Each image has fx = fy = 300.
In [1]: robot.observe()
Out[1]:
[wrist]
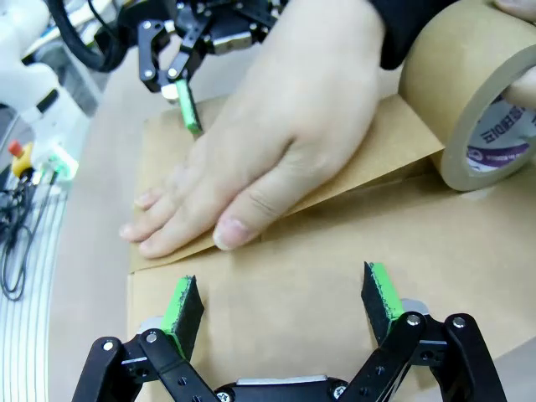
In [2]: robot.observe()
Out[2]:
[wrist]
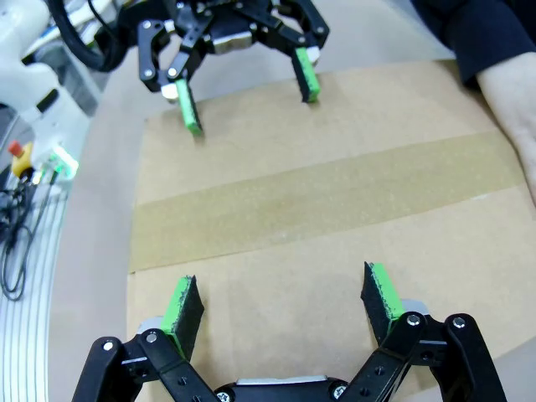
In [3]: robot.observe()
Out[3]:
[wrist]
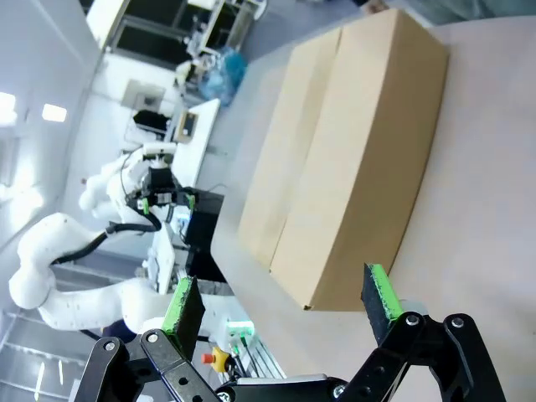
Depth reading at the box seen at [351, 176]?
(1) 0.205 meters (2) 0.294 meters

(2)

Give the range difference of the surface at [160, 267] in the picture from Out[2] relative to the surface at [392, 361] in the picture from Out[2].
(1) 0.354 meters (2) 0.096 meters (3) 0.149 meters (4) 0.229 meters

(2)

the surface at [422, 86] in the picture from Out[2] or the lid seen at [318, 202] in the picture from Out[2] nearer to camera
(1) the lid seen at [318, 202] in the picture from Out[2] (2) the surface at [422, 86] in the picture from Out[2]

(1)

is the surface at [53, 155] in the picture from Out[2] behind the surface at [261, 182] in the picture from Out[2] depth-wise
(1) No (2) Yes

(2)

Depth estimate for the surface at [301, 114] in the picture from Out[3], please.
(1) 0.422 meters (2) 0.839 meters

(1)

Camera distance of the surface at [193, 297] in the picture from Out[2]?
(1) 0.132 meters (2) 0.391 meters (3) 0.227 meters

(1)

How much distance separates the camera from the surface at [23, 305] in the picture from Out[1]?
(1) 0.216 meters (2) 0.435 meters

(2)

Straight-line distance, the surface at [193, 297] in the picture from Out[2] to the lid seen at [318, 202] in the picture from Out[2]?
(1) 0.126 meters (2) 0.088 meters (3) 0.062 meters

(2)

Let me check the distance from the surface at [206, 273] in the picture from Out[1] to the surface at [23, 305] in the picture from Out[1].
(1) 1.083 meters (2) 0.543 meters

(2)

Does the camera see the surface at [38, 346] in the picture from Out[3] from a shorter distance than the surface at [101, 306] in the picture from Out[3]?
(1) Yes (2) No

(2)

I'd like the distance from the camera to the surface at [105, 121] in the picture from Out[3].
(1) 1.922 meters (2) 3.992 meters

(2)

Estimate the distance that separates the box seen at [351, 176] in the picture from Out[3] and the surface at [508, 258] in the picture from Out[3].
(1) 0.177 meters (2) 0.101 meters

(1)

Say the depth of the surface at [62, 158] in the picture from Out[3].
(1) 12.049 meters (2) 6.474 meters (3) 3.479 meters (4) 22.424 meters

(3)

